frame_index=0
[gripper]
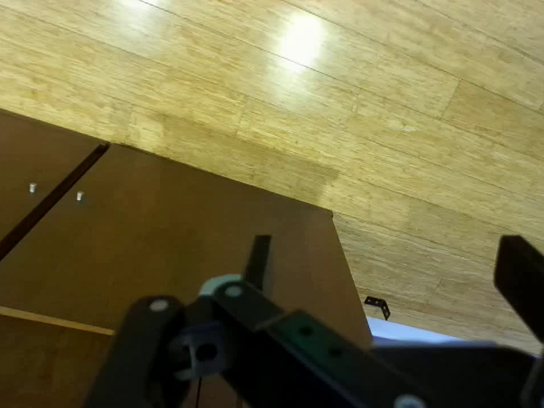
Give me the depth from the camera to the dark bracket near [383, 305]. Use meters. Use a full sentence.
The distance from the camera to the dark bracket near [383, 305] is 1.69 m.
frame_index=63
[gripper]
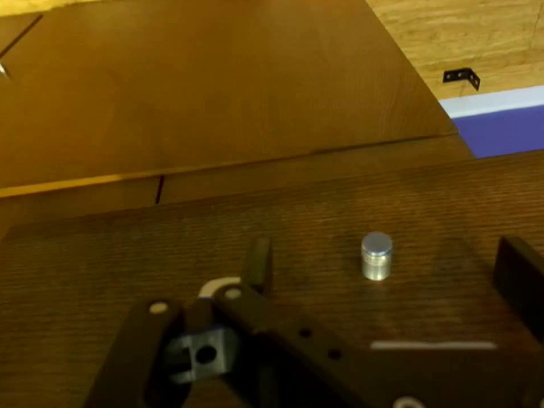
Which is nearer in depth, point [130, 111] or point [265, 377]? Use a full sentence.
Of point [130, 111] and point [265, 377], nearest the camera position is point [265, 377].
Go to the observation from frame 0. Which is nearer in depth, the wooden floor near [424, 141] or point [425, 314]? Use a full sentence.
Of point [425, 314] and the wooden floor near [424, 141], the one nearer the lens is the wooden floor near [424, 141].
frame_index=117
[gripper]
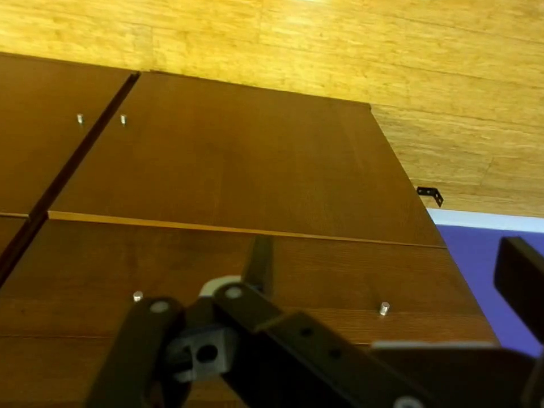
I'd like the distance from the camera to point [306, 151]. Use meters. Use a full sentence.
The distance between the lens and point [306, 151] is 1.03 m.
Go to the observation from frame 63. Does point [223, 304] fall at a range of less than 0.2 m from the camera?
Yes
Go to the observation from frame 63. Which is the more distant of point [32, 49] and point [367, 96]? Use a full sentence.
Of point [32, 49] and point [367, 96], the one sitting further away is point [32, 49].
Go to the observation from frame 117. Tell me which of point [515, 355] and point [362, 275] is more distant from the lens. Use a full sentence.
Ranking point [515, 355] and point [362, 275] by depth, the farther comes out as point [362, 275].
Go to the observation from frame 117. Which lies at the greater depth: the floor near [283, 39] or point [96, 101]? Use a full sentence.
Given the floor near [283, 39] and point [96, 101], the farther one from the lens is the floor near [283, 39].
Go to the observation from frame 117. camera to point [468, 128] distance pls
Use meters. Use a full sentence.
Point [468, 128] appears at a camera distance of 1.50 m.
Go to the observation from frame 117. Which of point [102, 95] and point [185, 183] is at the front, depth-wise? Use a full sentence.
Looking at point [102, 95] and point [185, 183], what sits nearer the lens is point [185, 183].
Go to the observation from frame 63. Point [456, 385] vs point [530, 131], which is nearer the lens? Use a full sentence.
When point [456, 385] and point [530, 131] are compared by distance to the camera, the closer is point [456, 385].
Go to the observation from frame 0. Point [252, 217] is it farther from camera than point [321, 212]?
No
